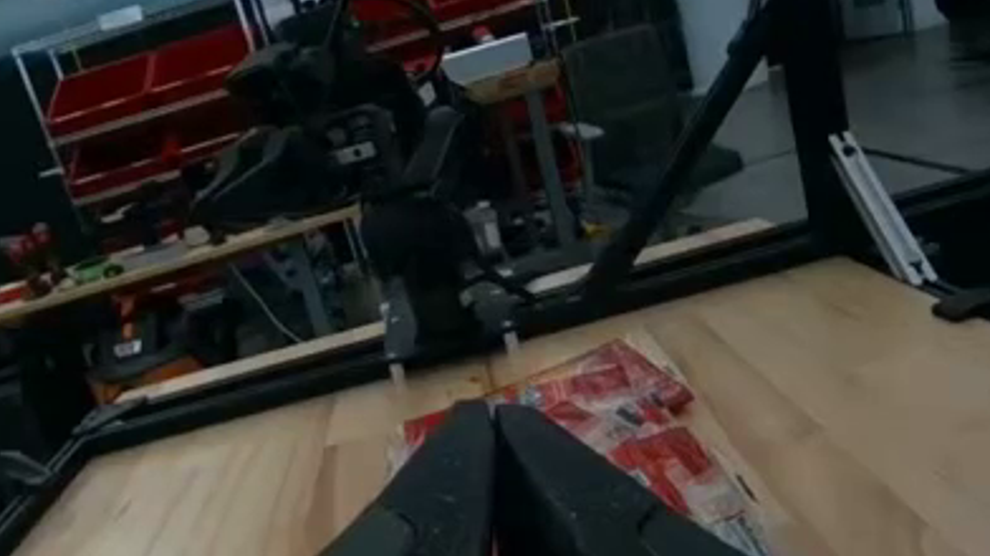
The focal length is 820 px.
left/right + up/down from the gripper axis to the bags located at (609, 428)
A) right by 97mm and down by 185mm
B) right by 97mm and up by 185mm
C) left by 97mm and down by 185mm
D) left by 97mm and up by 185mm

A

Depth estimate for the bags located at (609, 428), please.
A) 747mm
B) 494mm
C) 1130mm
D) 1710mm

B

